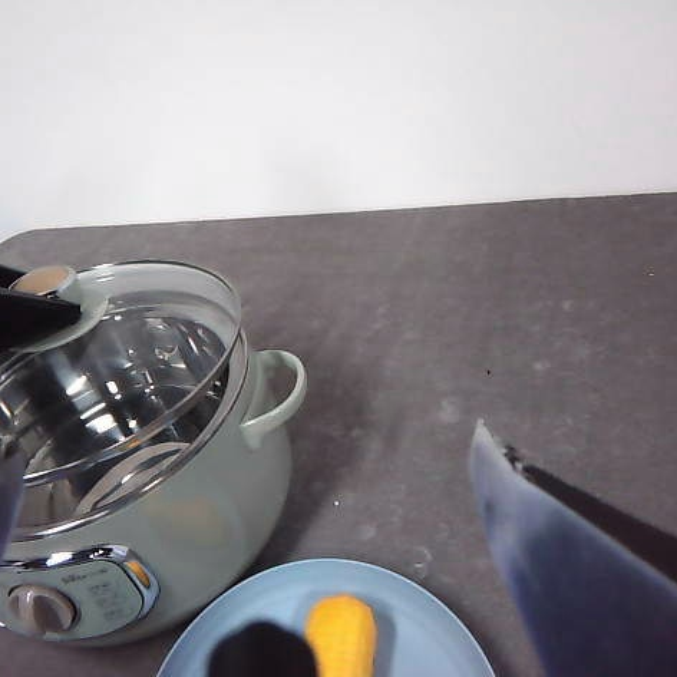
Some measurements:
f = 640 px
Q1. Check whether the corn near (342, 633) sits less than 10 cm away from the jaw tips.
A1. no

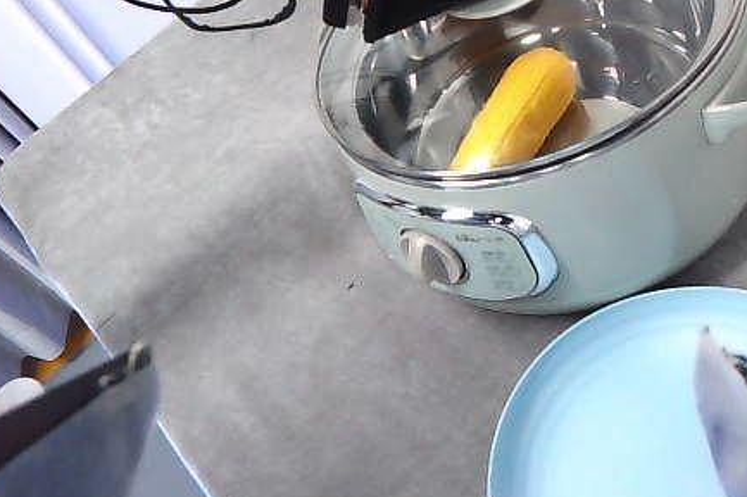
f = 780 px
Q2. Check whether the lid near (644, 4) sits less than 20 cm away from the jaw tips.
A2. no

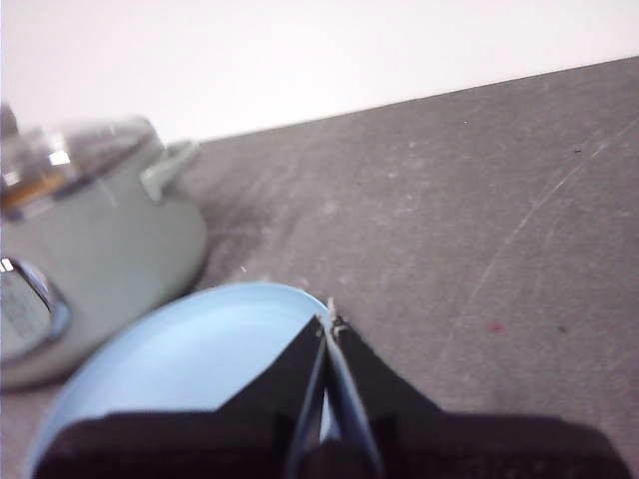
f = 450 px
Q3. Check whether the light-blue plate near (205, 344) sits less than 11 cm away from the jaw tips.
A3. no

